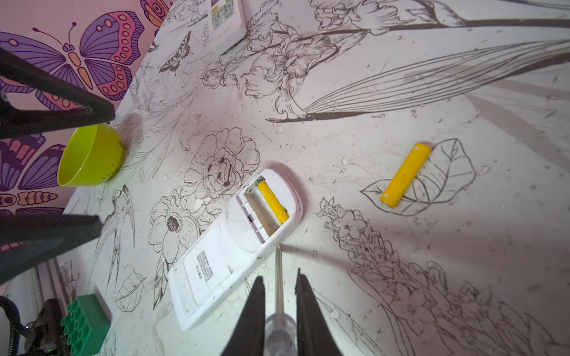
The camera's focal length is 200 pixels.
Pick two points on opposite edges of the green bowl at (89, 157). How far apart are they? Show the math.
True size ≈ 10.9 cm
Edges: (60, 160), (126, 150)
Size in the image = √((126 - 60)² + (160 - 150)²) = 67 px
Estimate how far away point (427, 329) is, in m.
0.11
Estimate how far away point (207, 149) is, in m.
0.24
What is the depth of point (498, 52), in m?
0.13
